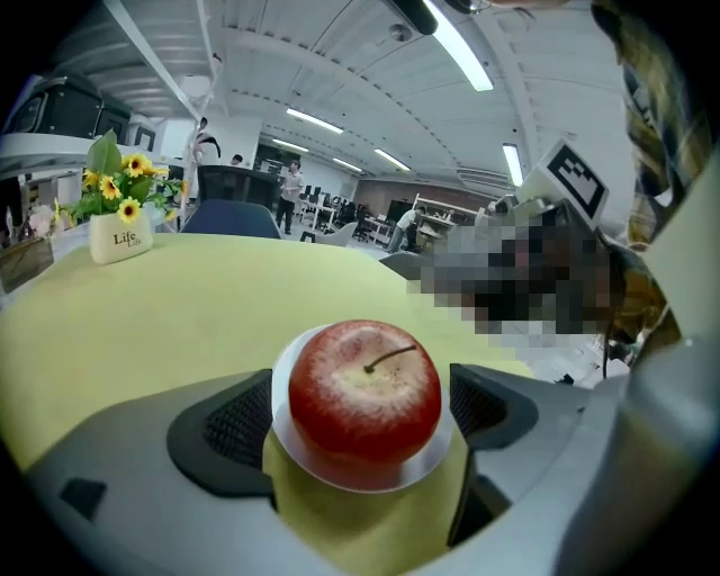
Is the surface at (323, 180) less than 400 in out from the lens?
yes
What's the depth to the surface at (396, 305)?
31.1 cm
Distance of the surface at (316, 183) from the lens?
492.2 cm
